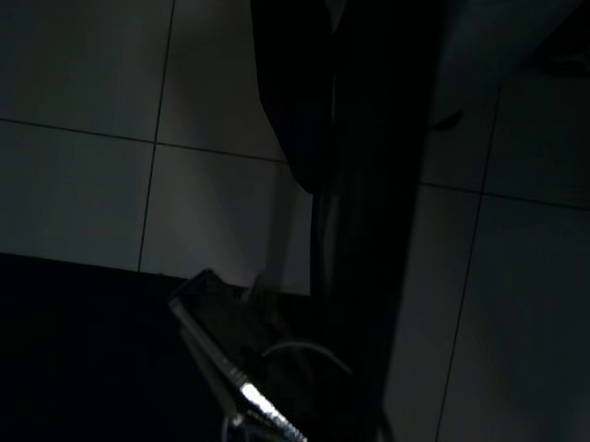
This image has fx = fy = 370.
> In this photo, does the spot at (572, 209) lie less than 41 cm from the point the shot was taken from? True or false?
false
> depth of the spot at (226, 115)
66.1 cm
> What distance separates the spot at (448, 145) from the camera?
66.3 cm
> Estimate depth: the spot at (39, 111).
67.0 cm
> What is the distance between the camera and the spot at (137, 75)?
67.7 cm
> For this image, determine the depth of the spot at (447, 347).
65.4 cm
> Camera-to-spot at (147, 203) range?
64.4 cm
> Give the 3D distance separating the spot at (572, 209) and the spot at (226, 115).
63.6 cm
